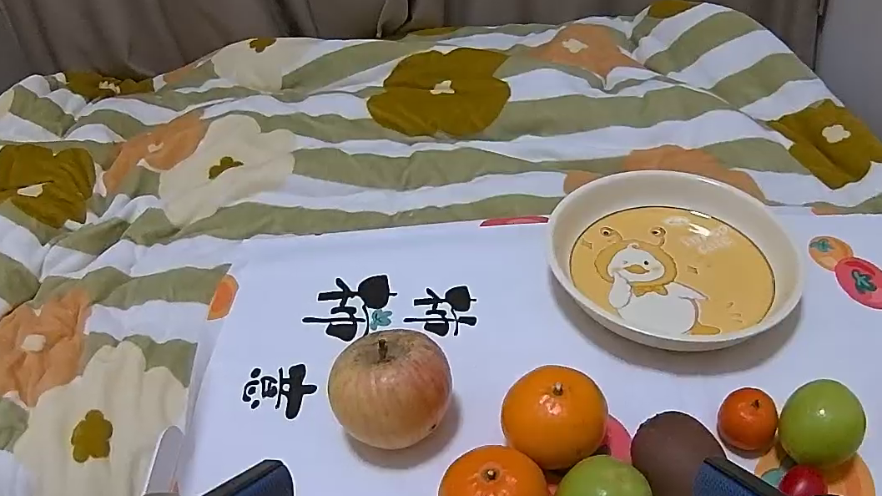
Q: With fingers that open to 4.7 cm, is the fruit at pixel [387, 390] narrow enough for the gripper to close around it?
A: no
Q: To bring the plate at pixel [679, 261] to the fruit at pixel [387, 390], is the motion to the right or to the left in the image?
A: left
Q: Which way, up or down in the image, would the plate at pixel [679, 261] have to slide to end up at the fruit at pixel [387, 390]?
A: down
